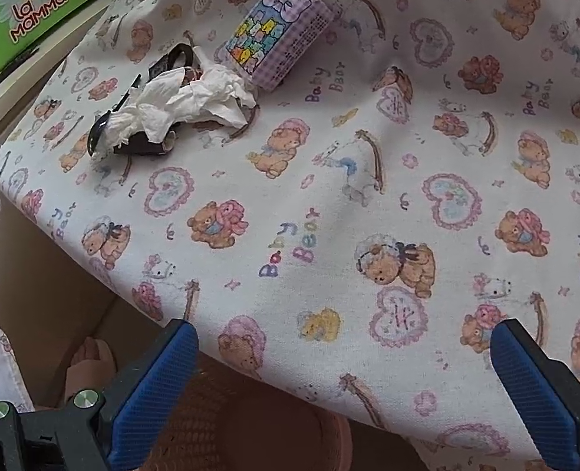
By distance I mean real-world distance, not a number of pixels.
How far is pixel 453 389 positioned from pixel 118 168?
0.238 meters

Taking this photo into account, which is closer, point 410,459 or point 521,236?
point 521,236

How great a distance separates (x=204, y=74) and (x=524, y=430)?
28.8 cm

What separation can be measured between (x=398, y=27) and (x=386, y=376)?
220 millimetres

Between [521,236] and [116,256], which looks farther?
[116,256]

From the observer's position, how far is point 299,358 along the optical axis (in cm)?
14.8

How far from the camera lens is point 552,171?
17.9 centimetres

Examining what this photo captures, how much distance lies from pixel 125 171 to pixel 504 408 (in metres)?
0.255

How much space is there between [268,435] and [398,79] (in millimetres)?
505

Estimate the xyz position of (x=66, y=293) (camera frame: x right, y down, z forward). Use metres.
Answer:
(-0.390, 0.103, 0.535)

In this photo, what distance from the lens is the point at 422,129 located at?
20.8 cm

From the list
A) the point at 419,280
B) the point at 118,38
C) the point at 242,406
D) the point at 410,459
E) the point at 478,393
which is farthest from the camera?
the point at 242,406

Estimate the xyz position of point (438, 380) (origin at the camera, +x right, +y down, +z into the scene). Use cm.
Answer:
(6.0, 6.2, 13.4)

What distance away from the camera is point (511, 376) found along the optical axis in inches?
3.28

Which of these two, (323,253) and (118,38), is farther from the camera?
(118,38)

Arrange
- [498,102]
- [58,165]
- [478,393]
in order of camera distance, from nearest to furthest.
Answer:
1. [478,393]
2. [498,102]
3. [58,165]

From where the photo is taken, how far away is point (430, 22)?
0.202 m

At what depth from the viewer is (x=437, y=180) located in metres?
0.186

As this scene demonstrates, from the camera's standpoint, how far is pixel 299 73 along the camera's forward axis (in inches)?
9.59

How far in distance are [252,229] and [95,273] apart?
10.6 cm

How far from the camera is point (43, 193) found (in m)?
0.229

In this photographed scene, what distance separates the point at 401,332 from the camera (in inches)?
5.80

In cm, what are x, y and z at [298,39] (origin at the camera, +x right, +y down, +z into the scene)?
(0.2, -12.8, 21.4)
